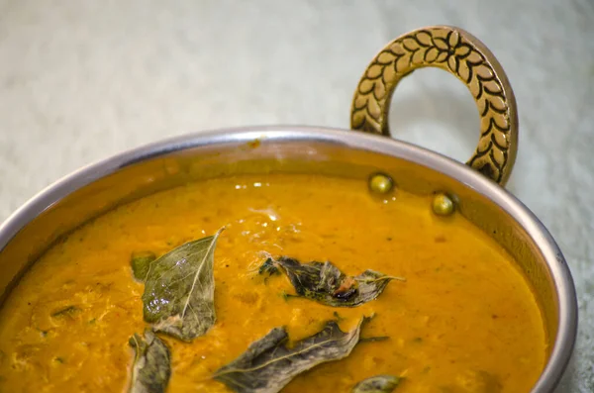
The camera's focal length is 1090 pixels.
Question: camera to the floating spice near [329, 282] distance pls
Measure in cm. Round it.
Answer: about 26 cm

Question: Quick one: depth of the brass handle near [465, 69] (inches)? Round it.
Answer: about 11 in

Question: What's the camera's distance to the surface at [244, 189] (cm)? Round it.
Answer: about 30 cm

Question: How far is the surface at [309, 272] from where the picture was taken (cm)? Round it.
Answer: about 26 cm

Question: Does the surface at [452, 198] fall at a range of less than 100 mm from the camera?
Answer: no

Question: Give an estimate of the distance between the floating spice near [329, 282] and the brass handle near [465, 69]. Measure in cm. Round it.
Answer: about 6 cm

